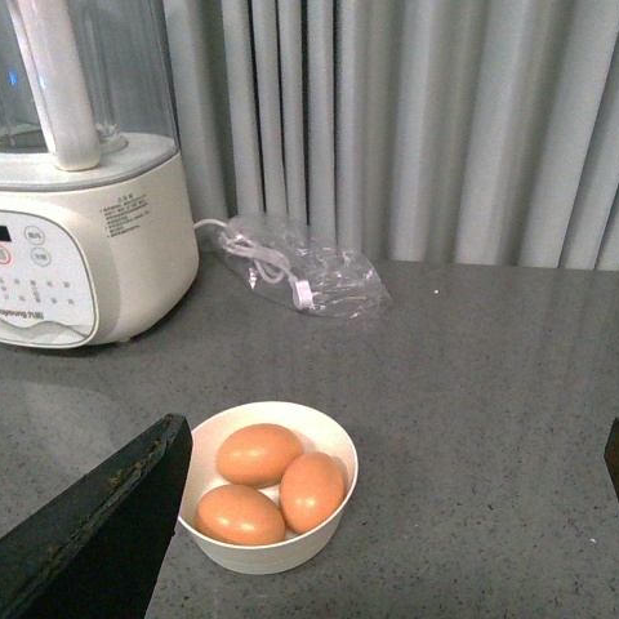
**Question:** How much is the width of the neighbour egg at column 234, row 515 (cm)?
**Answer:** around 5.0 centimetres

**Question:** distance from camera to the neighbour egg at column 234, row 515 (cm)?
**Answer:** around 29.7 centimetres

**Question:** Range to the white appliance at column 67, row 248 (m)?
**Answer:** around 0.422 metres

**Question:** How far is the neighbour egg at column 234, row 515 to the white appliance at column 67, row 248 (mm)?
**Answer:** around 269 millimetres

